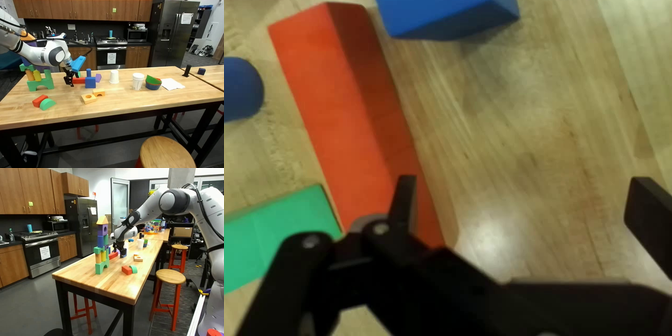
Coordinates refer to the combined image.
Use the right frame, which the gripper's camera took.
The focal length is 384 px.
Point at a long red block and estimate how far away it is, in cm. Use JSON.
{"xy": [341, 116], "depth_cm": 18.8}
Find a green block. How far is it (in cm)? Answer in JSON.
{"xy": [266, 242], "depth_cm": 22.1}
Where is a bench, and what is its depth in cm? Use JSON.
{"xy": [577, 116], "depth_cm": 19.3}
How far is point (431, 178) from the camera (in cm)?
22.5
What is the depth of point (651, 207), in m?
0.14
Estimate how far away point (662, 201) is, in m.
0.14
